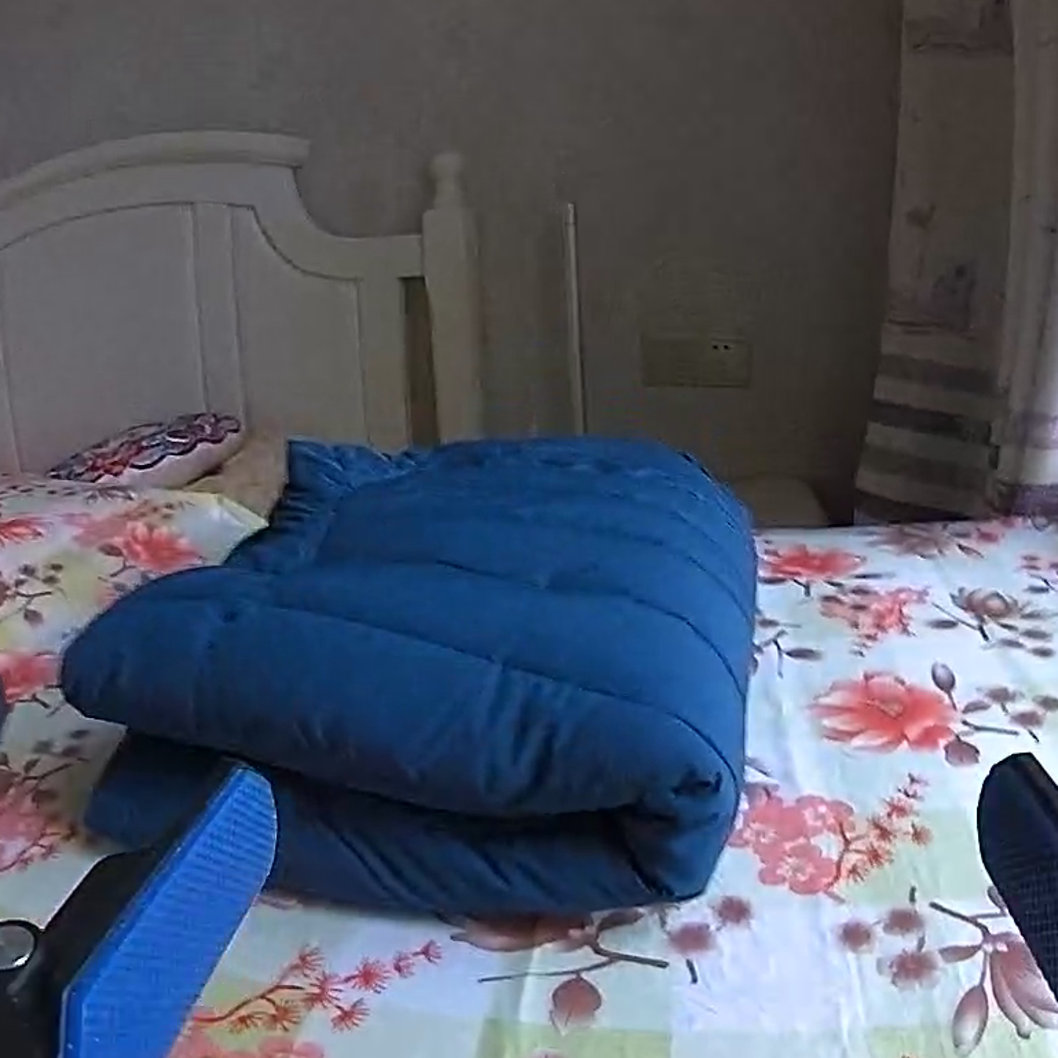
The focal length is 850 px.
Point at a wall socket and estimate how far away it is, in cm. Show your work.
Location: (673, 361)
Edges: (641, 359), (751, 359)
Apparent size = 751 - 641 = 110 px
Real size ≈ 17.6 cm
Depth = focal length * real size / apparent size = 850 * 17.6 / 110 = 136.0 cm
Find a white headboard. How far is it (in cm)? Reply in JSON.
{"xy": [153, 274], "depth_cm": 133.4}
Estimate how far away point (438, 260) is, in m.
1.281
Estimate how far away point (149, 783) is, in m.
0.294
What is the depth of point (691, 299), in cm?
130.8
